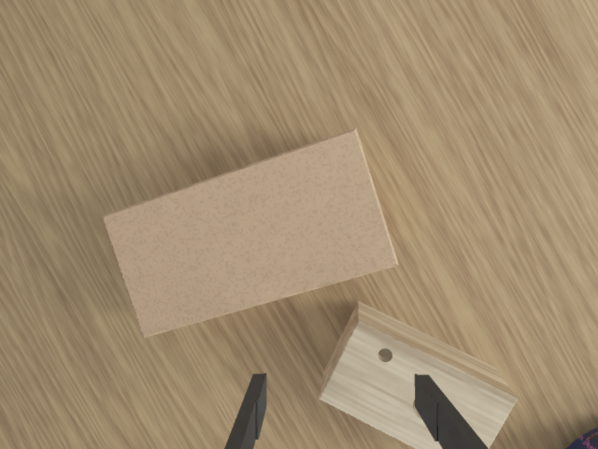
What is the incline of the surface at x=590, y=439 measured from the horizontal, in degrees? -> 90°
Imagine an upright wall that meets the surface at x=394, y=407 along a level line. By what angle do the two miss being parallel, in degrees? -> 90°
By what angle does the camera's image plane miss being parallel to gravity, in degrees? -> 80°
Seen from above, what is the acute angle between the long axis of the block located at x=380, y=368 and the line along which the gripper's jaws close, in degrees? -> 25°
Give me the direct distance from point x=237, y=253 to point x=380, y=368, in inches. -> 2.8 inches
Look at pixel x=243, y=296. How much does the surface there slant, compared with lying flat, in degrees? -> 0°
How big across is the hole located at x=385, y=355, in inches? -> 0.2 inches
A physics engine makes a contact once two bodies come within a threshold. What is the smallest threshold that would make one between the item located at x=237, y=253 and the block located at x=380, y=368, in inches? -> 0.7 inches
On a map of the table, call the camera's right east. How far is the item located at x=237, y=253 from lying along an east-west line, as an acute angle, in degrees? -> 18°
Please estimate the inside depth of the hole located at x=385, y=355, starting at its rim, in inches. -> 0.2 inches
